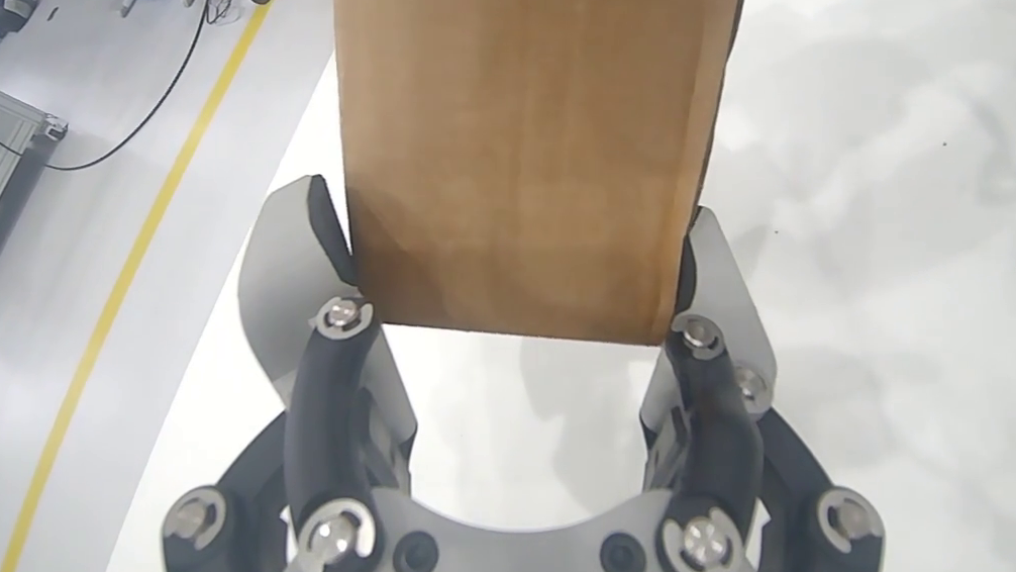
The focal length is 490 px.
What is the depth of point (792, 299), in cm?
18.7
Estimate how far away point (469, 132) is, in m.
0.105
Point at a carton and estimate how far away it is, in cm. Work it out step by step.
Location: (529, 149)
Endpoints: (339, 77), (716, 108)
Span in the image = sqrt((716 - 339)**2 + (108 - 77)**2) = 378 px
Real span ~ 8.0 cm
Distance = focal length * real span / span in the image = 490 * 8.0 / 378 = 10.4 cm
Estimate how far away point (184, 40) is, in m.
2.064
